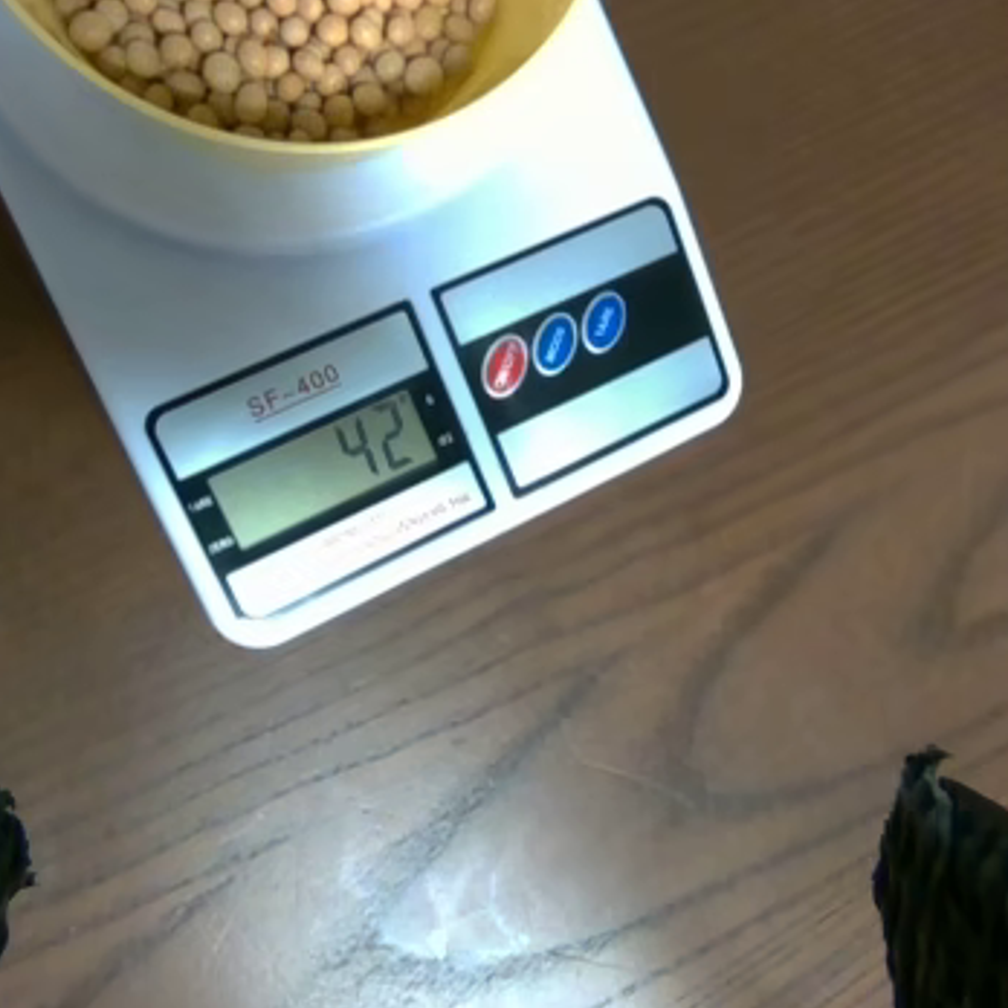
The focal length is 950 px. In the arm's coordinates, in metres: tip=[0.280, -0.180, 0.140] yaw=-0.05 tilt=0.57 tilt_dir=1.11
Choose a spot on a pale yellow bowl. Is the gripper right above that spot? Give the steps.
Pale yellow bowl: pixel (522, 39)
Where the gripper would land: (307, 666)
Gap right in the image ~ 0.031 m
Gap up in the image ~ 0.127 m
Image right, in the arm's axes = (cos(yaw), sin(yaw)) = (cos(-0.05), sin(-0.05)) = (0.999, -0.050)
Image up, in the arm's axes = (-sin(yaw), cos(yaw)) = (0.050, 0.999)
Move = gap right * image right + gap up * image up = 0.031 * (0.999, -0.050) + 0.127 * (0.050, 0.999) = (0.037, 0.125) m
Goal = tip + move = (0.280, -0.180) + (0.037, 0.125) = (0.317, -0.055) m
Length of the move = sqrt(0.037**2 + 0.125**2) = 0.130 m
Lined up (within 0.02 m)? 0.130 >= 0.02, so no
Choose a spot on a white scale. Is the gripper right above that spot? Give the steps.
White scale: pixel (375, 395)
Where the gripper would land: (307, 666)
Gap right in the image ~ 0.013 m
Gap up in the image ~ 0.066 m
Image right, in the arm's axes = (cos(yaw), sin(yaw)) = (cos(-0.05), sin(-0.05)) = (0.999, -0.050)
Image up, in the arm's axes = (-sin(yaw), cos(yaw)) = (0.050, 0.999)
Move = gap right * image right + gap up * image up = 0.013 * (0.999, -0.050) + 0.066 * (0.050, 0.999) = (0.016, 0.065) m
Goal = tip + move = (0.280, -0.180) + (0.016, 0.065) = (0.296, -0.115) m
Length of the move = sqrt(0.016**2 + 0.065**2) = 0.067 m
Lined up (within 0.02 m)? 0.067 >= 0.02, so no
